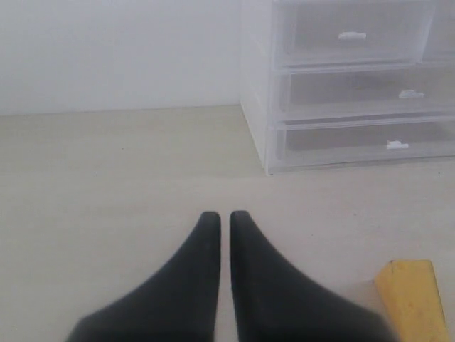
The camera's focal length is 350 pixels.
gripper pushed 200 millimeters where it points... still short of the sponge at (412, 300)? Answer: no
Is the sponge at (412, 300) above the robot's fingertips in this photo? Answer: no
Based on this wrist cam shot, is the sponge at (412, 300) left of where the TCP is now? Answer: no
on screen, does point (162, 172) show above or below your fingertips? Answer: above
